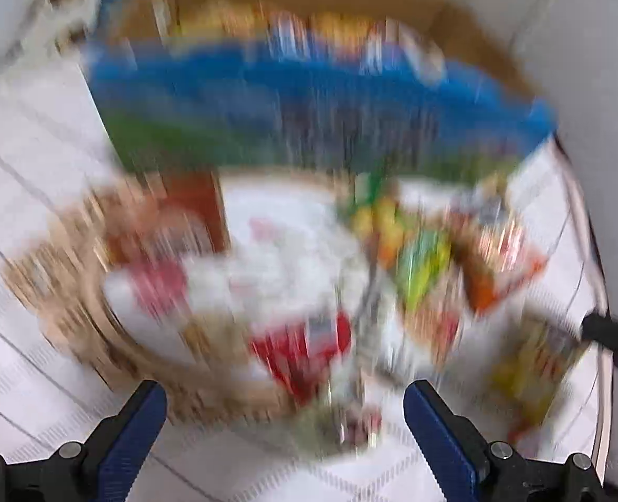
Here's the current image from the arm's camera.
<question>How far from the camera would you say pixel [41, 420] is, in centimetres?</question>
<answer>15.3 cm</answer>
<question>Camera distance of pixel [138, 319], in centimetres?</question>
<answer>19.0 cm</answer>
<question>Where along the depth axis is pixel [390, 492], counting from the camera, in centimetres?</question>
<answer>18.9 cm</answer>
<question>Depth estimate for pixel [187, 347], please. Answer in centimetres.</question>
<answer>19.4 cm</answer>
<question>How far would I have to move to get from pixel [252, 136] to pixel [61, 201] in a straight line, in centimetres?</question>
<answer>15.5 cm</answer>
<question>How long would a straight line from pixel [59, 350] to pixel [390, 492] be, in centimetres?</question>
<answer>27.0 cm</answer>
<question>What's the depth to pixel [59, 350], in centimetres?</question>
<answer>17.0 cm</answer>
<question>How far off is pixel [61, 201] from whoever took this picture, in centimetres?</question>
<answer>19.2 cm</answer>
